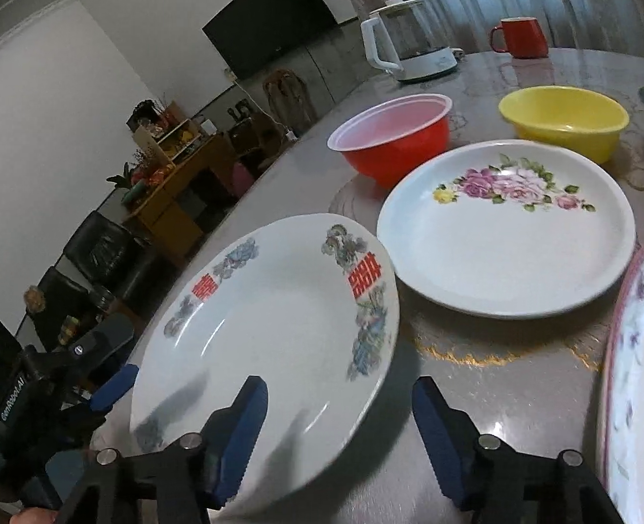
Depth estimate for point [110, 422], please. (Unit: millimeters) 241
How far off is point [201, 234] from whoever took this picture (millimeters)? 2664
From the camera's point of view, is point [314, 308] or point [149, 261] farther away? point [149, 261]
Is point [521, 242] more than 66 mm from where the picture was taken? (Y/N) Y.
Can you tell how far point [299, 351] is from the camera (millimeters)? 171
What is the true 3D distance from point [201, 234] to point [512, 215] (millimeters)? 2800
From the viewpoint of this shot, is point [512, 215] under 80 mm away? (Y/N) N.
